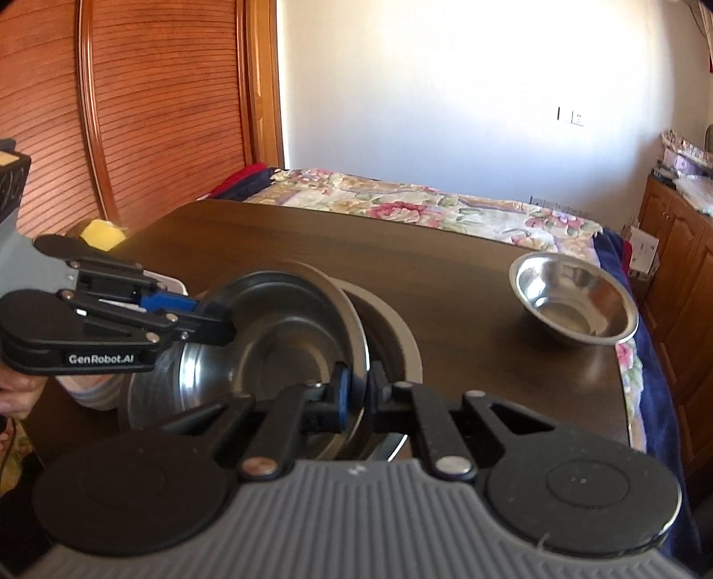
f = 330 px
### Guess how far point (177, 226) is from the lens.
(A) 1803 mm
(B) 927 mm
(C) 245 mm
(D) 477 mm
D

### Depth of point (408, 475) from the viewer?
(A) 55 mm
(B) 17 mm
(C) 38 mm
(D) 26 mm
A

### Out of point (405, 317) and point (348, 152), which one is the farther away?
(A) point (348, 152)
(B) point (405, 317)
A

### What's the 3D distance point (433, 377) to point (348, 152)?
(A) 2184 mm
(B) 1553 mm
A

